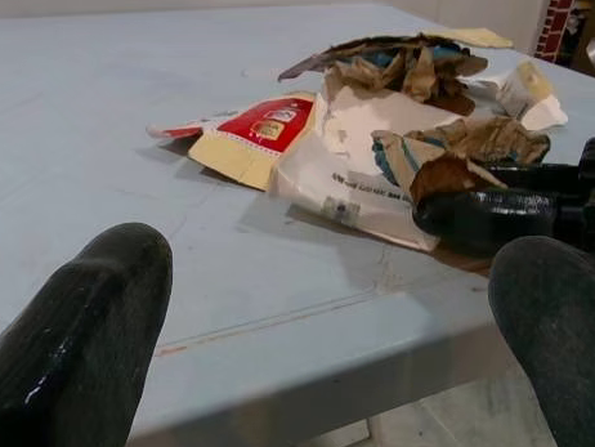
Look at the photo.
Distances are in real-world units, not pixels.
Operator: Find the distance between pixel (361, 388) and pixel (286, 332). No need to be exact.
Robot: It's about 0.04 meters.
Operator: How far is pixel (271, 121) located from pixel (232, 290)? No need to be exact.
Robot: They're about 0.16 meters apart.
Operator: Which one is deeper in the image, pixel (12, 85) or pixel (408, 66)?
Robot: Pixel (12, 85) lies farther out.
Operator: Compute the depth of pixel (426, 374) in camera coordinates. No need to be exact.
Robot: It's about 0.24 meters away.
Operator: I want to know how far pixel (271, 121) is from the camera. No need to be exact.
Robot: I'd estimate 0.36 meters.
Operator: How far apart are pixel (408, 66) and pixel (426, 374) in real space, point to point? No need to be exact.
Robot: Around 0.24 meters, point to point.
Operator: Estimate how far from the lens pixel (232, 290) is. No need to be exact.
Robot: Roughly 0.25 meters from the viewpoint.
